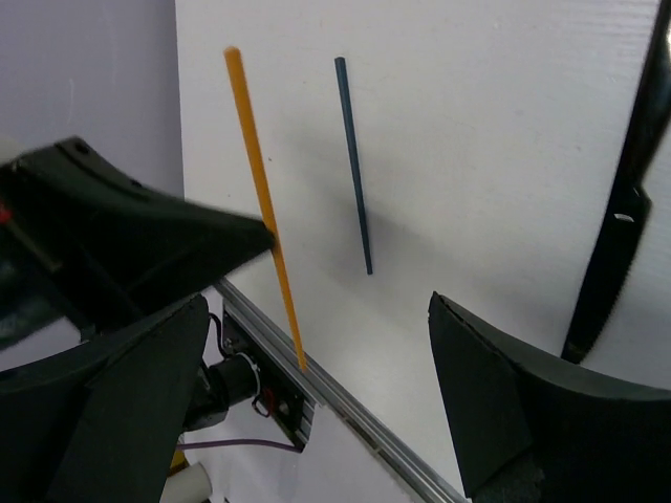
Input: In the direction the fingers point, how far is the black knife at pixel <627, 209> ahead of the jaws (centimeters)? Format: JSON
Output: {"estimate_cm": 7.3}
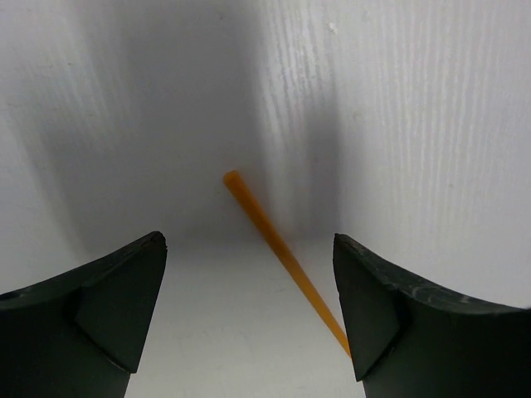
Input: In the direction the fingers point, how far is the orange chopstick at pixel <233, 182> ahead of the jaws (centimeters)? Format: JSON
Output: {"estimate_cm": 1.9}
